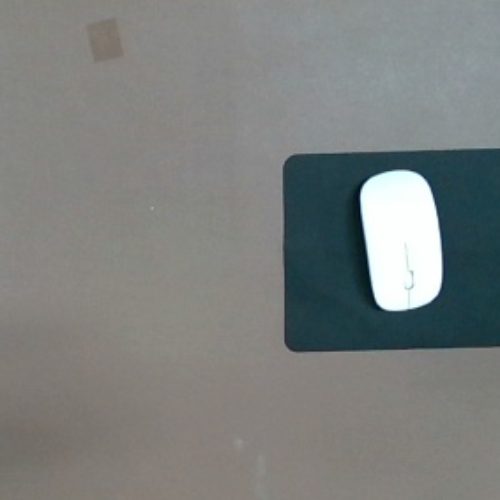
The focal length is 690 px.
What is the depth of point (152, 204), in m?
0.56
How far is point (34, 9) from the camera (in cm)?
53.6
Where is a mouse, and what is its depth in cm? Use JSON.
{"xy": [398, 202], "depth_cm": 53.8}
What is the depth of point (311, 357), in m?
0.58
